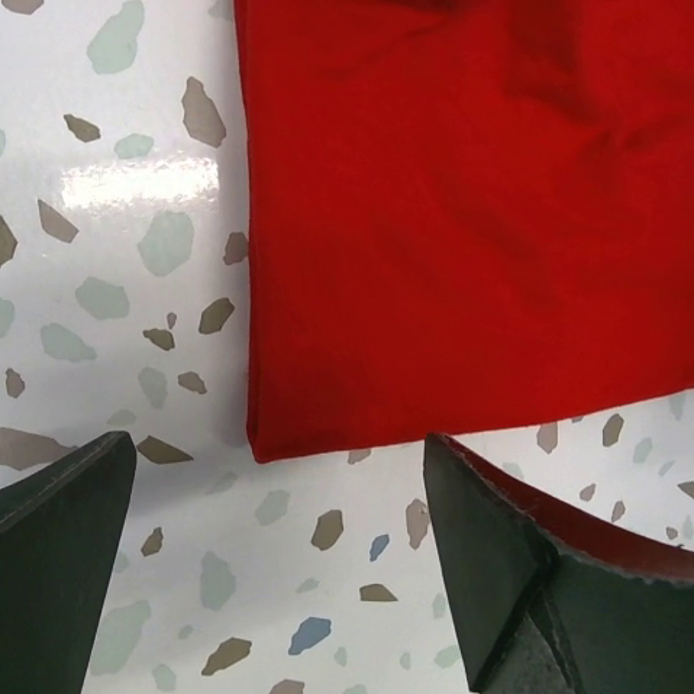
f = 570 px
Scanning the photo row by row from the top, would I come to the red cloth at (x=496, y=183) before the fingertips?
Yes.
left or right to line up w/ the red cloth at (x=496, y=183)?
Easy: right.
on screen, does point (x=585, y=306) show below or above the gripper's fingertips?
Point (x=585, y=306) appears above the gripper's fingertips in the photo.
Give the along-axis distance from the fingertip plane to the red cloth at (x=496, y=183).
The red cloth at (x=496, y=183) is 10.3 cm ahead.
